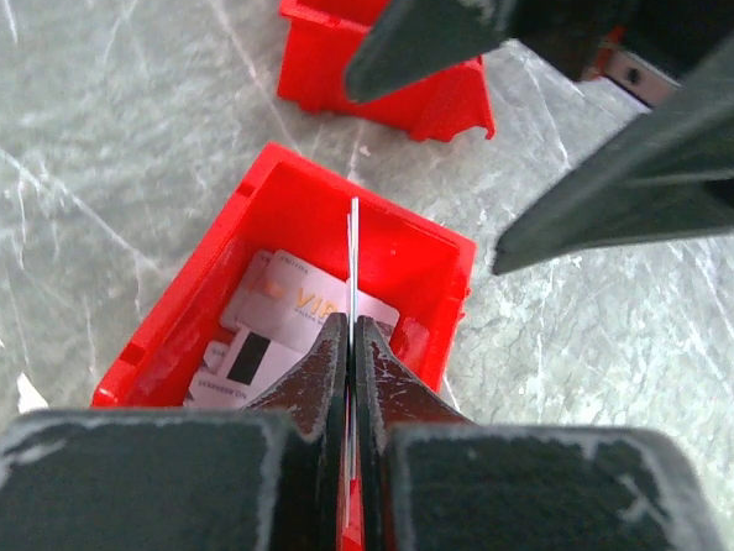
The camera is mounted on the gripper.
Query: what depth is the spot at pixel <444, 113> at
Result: 366 mm.
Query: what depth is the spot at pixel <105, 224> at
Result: 276 mm.
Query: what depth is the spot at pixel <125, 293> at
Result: 261 mm.
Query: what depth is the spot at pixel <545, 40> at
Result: 182 mm.
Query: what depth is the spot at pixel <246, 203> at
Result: 219 mm.
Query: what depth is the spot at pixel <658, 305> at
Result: 391 mm.
